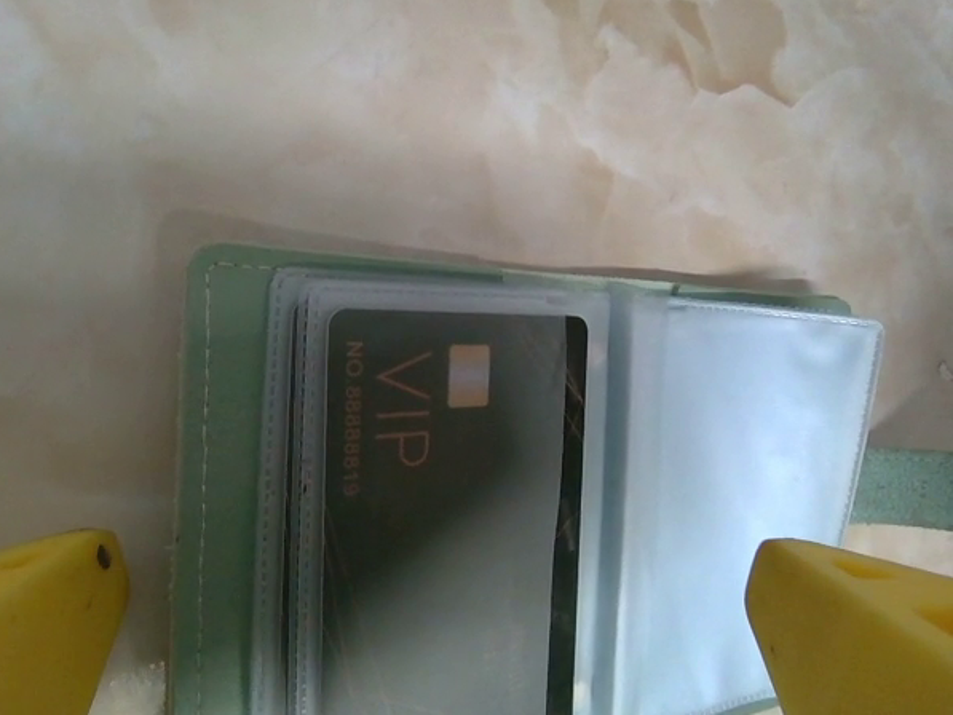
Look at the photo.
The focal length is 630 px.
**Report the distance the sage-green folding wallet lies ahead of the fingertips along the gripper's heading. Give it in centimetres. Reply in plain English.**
The fingertips would draw even with the sage-green folding wallet after a forward move of 3.4 centimeters.

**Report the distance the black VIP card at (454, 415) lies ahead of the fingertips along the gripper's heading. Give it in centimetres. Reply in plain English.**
The fingertips would draw even with the black VIP card after a forward move of 2.3 centimeters.

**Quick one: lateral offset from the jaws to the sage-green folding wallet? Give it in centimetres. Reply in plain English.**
The horizontal offset in the image from the tool tip to the sage-green folding wallet is 4.8 centimeters right.

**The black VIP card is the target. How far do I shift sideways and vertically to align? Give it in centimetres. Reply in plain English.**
In the wrist camera view, aligning the jaws with the black VIP card takes a move of 0.3 centimeters right and 1.2 centimeters up.

